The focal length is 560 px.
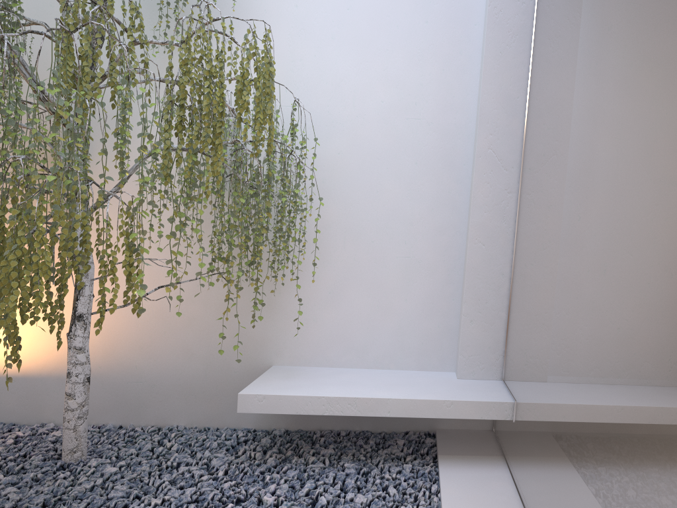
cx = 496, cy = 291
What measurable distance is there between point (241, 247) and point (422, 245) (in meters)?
1.22

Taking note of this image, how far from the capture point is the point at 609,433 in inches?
62.8

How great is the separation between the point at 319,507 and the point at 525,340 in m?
1.26

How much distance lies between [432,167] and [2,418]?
118 inches

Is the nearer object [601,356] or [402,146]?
[601,356]

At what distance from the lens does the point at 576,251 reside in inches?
82.0

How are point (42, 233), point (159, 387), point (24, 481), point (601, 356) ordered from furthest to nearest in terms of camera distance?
point (159, 387) > point (24, 481) > point (42, 233) > point (601, 356)

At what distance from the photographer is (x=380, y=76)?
3482 mm

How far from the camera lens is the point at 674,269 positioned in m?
1.26

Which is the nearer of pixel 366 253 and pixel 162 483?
pixel 162 483

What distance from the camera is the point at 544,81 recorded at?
2.94 meters

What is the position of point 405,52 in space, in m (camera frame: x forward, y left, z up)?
(3.49, 0.59, 1.50)

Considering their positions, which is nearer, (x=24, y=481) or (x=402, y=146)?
(x=24, y=481)

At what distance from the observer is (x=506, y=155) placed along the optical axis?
11.3 feet

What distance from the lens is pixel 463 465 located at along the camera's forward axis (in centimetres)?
311

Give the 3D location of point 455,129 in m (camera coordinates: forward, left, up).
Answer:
(3.57, 0.28, 1.04)

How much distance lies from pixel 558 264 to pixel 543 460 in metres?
0.82

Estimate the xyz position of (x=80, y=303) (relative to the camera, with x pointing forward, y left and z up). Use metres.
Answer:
(2.86, 2.13, -0.06)

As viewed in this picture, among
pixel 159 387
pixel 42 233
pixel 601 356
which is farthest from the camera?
pixel 159 387

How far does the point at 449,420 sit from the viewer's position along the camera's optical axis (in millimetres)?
3717

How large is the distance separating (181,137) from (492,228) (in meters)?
1.74

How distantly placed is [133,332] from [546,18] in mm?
3039

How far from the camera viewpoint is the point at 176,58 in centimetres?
332
